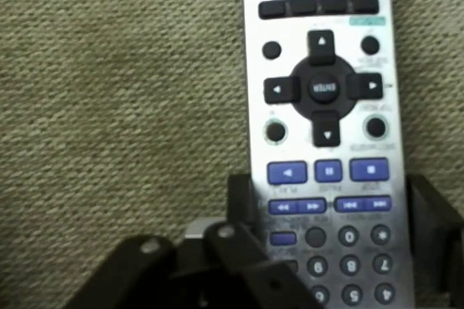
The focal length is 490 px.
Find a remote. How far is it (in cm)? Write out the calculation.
Location: (324, 108)
Edges: (248, 109), (397, 97)
Span in pixels = sqrt((397 - 248)**2 + (109 - 97)**2) = 149 px
Actual span ~ 4.8 cm
Depth = focal length * actual span / span in pixels = 490 * 4.8 / 149 = 15.8 cm
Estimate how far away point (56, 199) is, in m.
0.19
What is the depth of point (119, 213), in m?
0.19
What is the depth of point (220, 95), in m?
0.19
